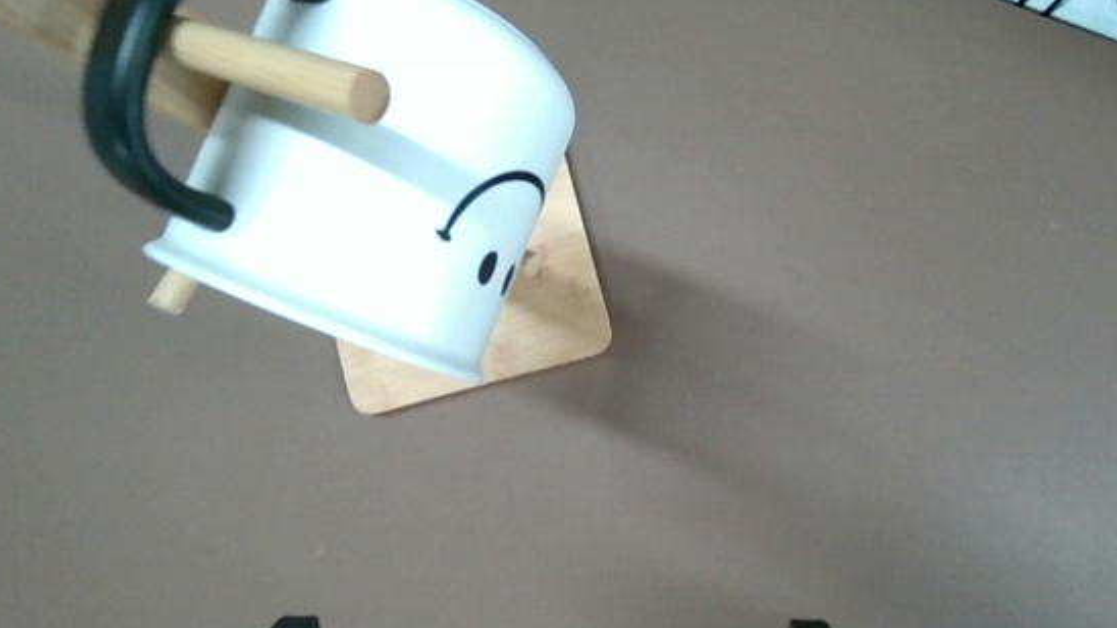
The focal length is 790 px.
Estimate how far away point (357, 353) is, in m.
0.472
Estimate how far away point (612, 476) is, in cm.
46.2
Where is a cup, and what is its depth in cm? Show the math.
Pixel: (382, 233)
Endpoints: (92, 48), (537, 214)
Apparent size = √((537 - 92)² + (214 - 48)²) = 475 px
Actual size ≈ 10.4 cm
Depth = focal length · actual size / apparent size = 790 · 10.4 / 475 = 17.3 cm
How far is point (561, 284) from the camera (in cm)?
46.2
